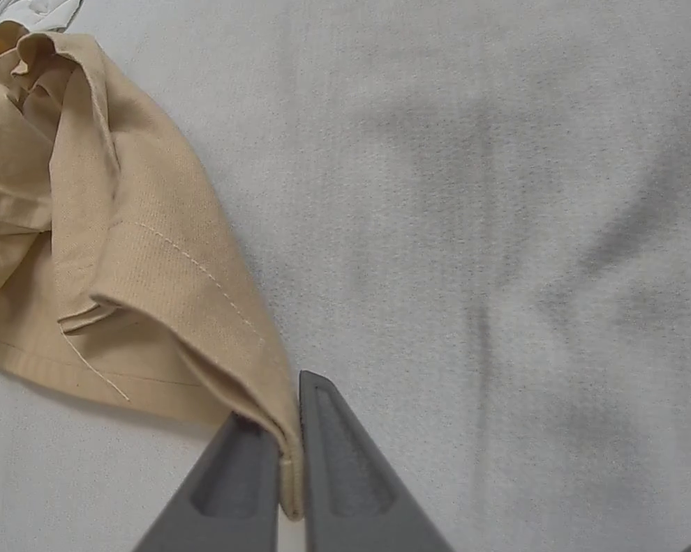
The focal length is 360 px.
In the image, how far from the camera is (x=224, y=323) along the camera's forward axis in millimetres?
86

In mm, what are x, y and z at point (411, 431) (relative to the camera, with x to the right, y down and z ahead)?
(19, 43, 101)

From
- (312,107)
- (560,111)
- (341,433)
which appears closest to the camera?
(341,433)

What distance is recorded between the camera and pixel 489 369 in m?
0.098

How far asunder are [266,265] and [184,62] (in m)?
0.139

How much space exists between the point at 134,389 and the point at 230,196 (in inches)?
3.21

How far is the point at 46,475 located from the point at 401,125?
0.223 meters

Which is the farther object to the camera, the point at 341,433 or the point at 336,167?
the point at 336,167

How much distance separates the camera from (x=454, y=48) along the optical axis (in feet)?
0.394

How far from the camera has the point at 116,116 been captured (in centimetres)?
11.4

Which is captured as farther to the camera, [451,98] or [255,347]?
[451,98]

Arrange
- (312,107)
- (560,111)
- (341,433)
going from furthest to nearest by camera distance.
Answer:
(312,107) → (560,111) → (341,433)

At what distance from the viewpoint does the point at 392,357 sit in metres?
0.107

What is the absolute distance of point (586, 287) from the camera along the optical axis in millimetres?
93

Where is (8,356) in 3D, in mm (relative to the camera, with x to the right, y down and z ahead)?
(-171, 53, 143)

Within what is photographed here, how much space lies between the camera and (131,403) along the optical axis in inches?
4.64

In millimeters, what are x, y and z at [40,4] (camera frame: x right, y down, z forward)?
(-330, -280, 232)

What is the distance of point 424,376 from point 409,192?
0.056 meters

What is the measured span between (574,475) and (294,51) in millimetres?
185

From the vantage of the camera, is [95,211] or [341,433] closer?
[341,433]

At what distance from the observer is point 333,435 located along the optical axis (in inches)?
3.02

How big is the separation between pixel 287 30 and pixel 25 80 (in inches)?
5.26

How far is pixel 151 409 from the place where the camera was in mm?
116
